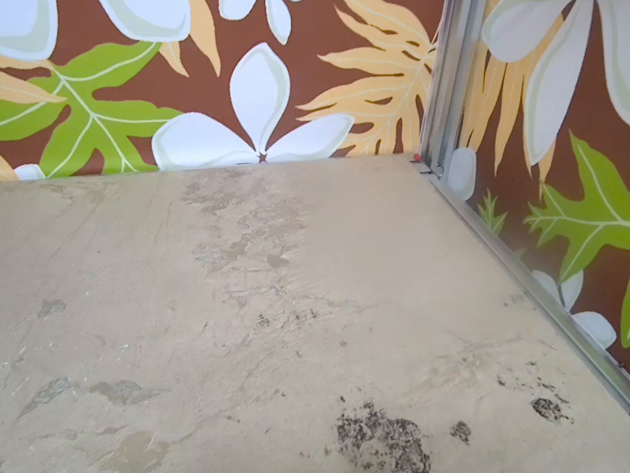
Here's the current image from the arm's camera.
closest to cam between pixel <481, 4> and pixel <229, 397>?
pixel <229, 397>

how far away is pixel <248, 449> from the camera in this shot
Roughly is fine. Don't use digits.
twenty-one centimetres

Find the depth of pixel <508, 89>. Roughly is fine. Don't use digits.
forty-four centimetres

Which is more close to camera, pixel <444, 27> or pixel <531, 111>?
pixel <531, 111>

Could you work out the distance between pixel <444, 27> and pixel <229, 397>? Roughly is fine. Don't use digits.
forty-four centimetres

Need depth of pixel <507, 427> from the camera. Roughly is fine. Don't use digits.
twenty-two centimetres

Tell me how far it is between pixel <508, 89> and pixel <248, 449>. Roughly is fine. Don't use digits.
forty-one centimetres

